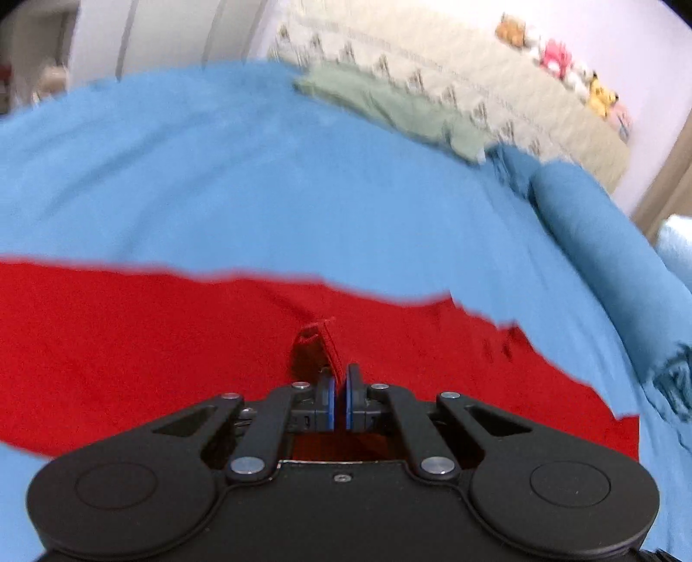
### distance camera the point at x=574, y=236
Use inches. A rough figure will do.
about 24 in

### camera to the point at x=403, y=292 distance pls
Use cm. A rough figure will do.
about 32 cm

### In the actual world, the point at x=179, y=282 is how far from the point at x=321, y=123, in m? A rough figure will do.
about 0.59 m

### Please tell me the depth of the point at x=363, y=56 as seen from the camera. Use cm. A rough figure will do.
about 106 cm

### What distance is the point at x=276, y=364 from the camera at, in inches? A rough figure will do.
about 8 in

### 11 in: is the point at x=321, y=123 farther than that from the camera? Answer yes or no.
yes

